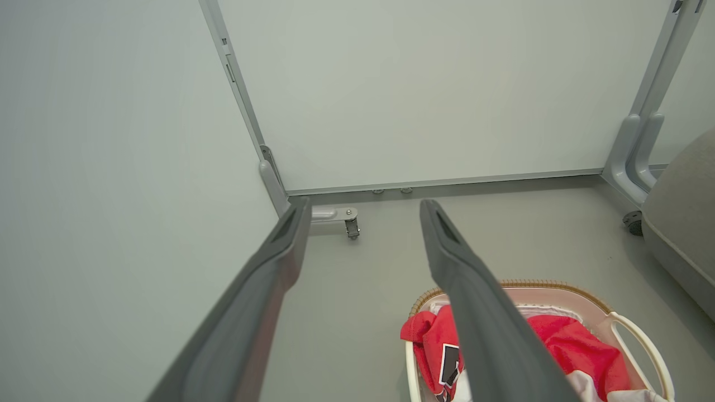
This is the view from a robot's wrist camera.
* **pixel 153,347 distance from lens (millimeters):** 323
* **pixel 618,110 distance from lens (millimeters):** 653
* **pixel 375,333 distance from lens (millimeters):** 539
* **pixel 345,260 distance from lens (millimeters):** 693
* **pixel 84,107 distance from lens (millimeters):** 260
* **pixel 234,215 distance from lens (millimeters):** 520
